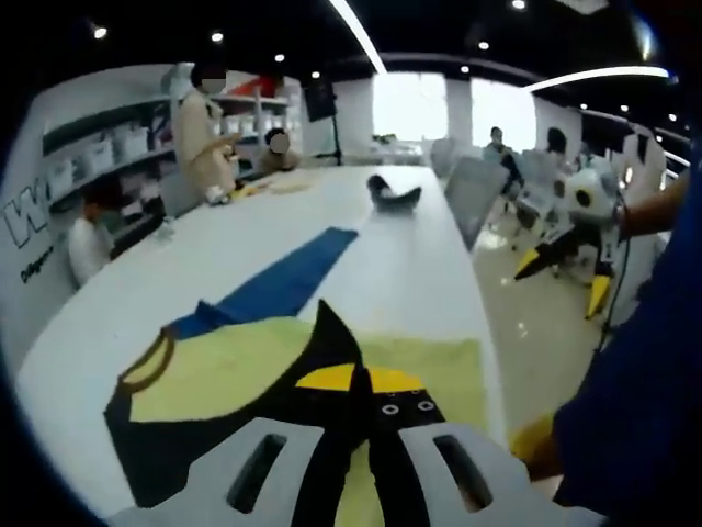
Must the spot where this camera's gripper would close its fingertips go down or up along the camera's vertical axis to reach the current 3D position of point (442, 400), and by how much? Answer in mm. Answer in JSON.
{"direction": "down", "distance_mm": 86}

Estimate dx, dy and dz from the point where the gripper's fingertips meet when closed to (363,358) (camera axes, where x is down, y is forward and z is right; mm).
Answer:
(56, 124, 10)

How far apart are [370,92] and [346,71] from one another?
788mm

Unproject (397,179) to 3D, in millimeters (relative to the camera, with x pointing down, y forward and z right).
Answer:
(-429, 1126, 208)

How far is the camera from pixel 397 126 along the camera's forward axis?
4399 mm

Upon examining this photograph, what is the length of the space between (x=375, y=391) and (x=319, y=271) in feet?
1.11

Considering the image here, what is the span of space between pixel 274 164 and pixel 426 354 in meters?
2.38

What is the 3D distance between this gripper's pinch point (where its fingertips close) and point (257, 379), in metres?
0.17

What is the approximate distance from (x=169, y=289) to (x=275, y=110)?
4.27 metres

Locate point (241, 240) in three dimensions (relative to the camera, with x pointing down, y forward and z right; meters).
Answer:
(-0.060, 0.560, -0.303)

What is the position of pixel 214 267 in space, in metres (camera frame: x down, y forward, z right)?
(0.008, 0.449, -0.316)

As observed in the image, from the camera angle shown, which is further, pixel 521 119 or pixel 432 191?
pixel 521 119

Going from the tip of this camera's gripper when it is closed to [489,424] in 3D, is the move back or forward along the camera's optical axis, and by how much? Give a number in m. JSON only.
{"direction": "forward", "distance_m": 0.036}

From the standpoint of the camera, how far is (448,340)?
26.2 cm

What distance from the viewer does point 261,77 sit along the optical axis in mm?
3264

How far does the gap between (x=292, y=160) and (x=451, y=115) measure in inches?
154.88

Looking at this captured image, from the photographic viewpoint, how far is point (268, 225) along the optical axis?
0.64 metres

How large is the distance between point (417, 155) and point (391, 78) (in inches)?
99.88

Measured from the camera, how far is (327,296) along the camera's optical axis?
1.163 ft

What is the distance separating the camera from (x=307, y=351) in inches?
10.07

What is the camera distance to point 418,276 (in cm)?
39.0

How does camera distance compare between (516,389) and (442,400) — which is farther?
(516,389)

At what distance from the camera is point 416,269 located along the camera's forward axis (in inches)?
15.98

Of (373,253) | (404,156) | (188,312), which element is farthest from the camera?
(404,156)

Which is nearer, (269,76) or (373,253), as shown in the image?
(373,253)

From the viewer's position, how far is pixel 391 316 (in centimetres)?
31.0

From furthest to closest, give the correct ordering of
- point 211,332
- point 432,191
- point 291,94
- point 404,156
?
point 291,94, point 404,156, point 432,191, point 211,332
